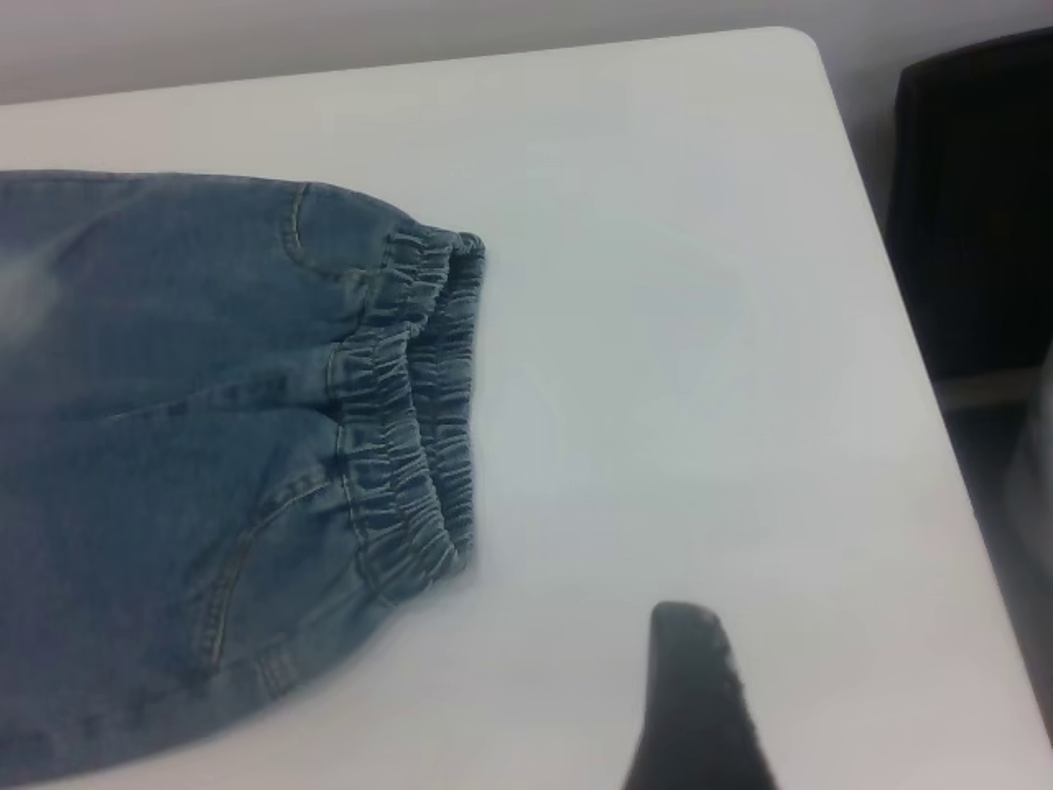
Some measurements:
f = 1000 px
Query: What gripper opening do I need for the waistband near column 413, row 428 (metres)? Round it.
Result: 0.06 m
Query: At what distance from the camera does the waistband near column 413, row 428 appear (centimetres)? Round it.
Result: 49 cm
